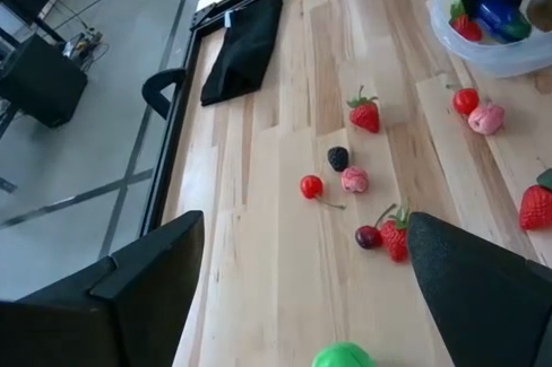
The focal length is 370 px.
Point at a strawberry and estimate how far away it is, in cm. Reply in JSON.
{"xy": [545, 208], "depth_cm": 26.4}
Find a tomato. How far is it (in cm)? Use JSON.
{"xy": [465, 101], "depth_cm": 35.4}
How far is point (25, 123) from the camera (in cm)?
373.7
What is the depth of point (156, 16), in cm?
363.8
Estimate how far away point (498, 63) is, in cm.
33.2
